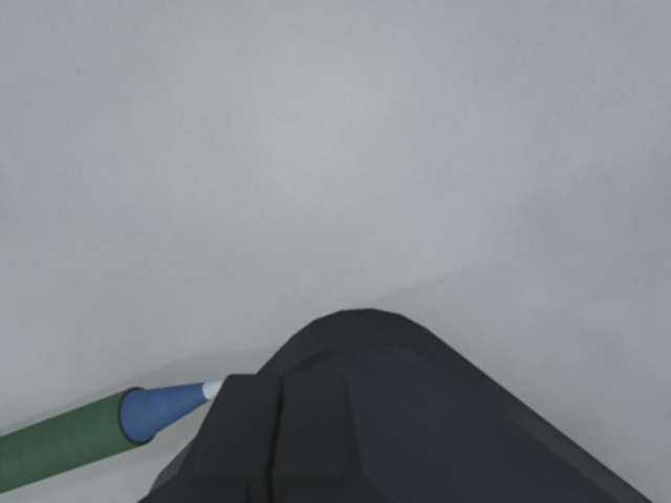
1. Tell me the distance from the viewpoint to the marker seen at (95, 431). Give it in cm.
I'd estimate 10.5 centimetres.
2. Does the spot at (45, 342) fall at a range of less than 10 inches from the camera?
yes
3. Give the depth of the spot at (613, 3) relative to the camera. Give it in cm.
Around 7.7 centimetres.
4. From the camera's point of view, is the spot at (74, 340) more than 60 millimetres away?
yes
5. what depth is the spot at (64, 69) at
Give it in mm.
Somewhere near 84 millimetres.
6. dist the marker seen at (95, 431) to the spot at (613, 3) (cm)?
~14.5 centimetres
